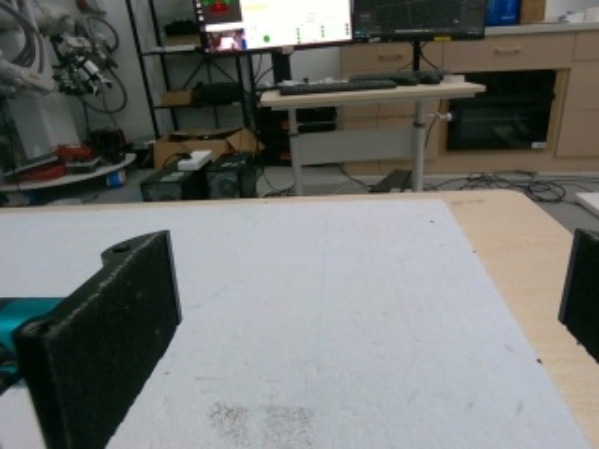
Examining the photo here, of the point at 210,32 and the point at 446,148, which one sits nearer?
the point at 210,32

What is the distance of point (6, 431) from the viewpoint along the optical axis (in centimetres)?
21.2

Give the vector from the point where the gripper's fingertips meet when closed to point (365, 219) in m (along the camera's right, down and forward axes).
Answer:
(0.052, -0.011, 0.296)

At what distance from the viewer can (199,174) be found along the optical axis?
1787 millimetres

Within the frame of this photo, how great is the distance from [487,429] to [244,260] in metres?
0.224

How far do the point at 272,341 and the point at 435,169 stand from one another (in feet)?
8.864

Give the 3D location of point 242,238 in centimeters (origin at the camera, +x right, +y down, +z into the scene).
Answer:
(-5.4, 1.3, 39.3)

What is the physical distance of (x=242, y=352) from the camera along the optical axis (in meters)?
0.246

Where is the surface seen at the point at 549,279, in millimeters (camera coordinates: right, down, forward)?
(200, 44, 311)

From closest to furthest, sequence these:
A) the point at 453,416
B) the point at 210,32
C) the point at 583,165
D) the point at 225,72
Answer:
the point at 453,416 < the point at 210,32 < the point at 583,165 < the point at 225,72

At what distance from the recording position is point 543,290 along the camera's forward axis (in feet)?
0.981

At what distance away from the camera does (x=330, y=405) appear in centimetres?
20.3

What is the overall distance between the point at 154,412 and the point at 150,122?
362.0 centimetres

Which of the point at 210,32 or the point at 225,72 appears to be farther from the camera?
the point at 225,72

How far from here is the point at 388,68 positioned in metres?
2.463

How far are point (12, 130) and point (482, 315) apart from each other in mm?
3336

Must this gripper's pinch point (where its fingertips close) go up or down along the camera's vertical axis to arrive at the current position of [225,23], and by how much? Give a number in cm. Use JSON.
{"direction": "up", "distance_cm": 82.4}

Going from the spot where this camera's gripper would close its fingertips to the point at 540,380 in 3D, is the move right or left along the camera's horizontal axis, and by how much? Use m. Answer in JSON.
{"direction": "right", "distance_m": 0.109}

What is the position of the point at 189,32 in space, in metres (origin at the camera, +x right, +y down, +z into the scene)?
(-0.816, -1.441, 3.096)

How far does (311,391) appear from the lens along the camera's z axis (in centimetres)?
21.2

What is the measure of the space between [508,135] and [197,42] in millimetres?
2314

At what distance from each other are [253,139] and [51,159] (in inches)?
53.57

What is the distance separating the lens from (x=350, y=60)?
2.496m

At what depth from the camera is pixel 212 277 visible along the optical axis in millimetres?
331

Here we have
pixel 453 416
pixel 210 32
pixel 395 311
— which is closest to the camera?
pixel 453 416

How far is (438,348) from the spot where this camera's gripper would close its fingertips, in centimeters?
15.0

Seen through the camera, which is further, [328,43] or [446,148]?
[446,148]
